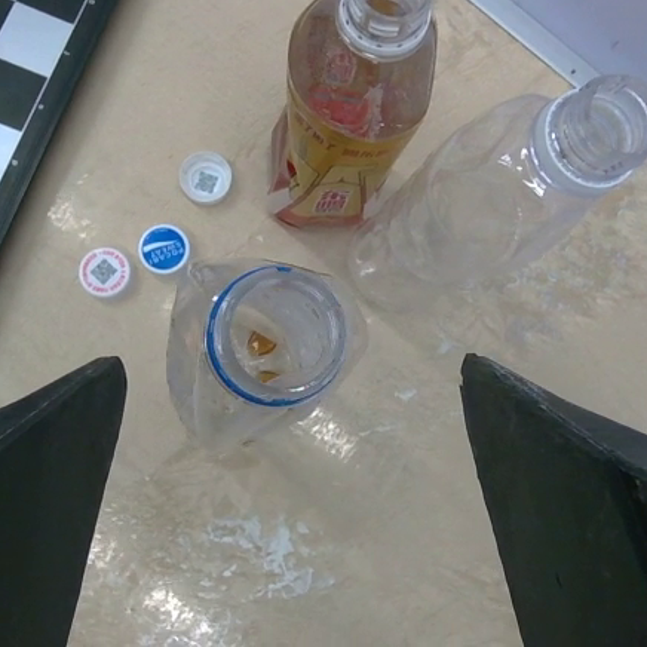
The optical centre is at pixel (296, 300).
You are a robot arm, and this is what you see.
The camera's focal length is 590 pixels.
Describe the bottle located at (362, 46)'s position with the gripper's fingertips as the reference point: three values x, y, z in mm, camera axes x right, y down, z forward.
24, -103, 46

